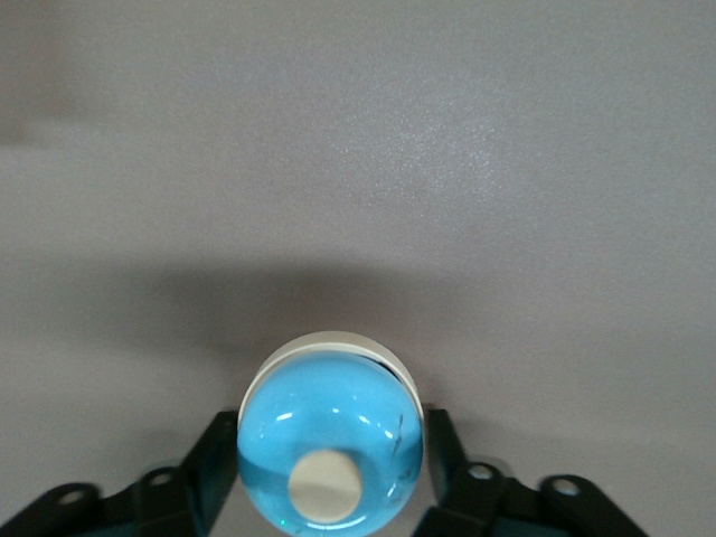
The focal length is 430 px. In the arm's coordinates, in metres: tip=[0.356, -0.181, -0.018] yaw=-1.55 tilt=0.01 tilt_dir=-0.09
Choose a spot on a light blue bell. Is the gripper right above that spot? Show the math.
Light blue bell: at (332, 436)
Going straight down, the gripper lands at: (332, 427)
Gap right in the picture: about 0.002 m
Gap up in the picture: about 0.020 m (measured parallel to the ground, though from here the point appears below the landing spot)
Picture right, in the arm's axes = (cos(yaw), sin(yaw)) = (cos(-1.55), sin(-1.55)) = (0.021, -1.000)
Picture up, in the arm's axes = (-sin(yaw), cos(yaw)) = (1.000, 0.021)
Move = gap right * picture right + gap up * picture up = 0.002 * (0.021, -1.000) + 0.020 * (1.000, 0.021) = (0.020, -0.002) m
Goal = tip + move = (0.356, -0.181) + (0.020, -0.002) = (0.376, -0.183) m
Distance to move = sqrt(0.020^2 + (-0.002)^2) = 0.02010 m
Lined up (within 0.02 m)? 0.02010 >= 0.02, so no
